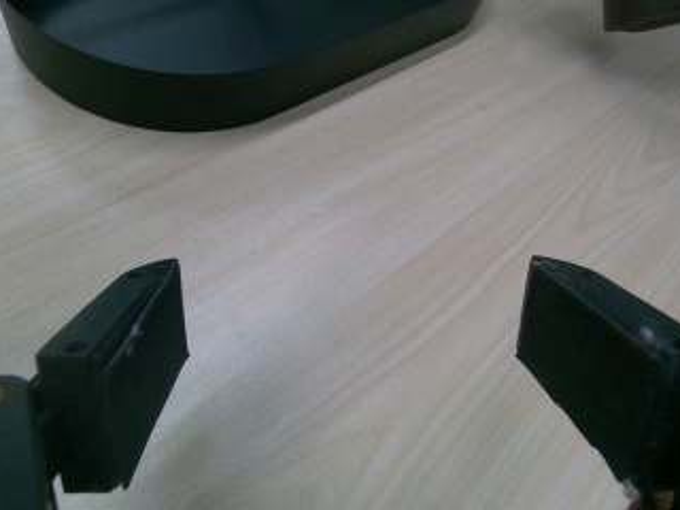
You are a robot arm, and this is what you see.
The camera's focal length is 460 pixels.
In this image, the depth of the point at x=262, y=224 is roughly 178 mm.
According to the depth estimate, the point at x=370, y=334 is 166 mm from the camera.
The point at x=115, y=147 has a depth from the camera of 178 mm.
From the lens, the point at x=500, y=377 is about 170 mm away.
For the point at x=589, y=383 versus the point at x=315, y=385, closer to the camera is the point at x=589, y=383.
